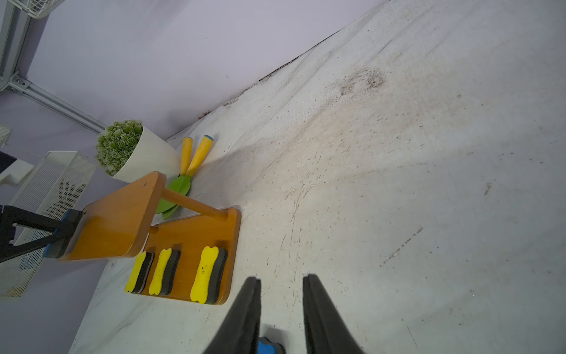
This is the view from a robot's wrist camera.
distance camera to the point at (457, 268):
16.8cm
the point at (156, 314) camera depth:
35.9cm
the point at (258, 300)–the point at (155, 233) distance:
45.0cm
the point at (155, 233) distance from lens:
46.5cm
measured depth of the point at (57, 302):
55.0cm
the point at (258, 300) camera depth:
11.7cm
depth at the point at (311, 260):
24.2cm
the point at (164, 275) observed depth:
34.8cm
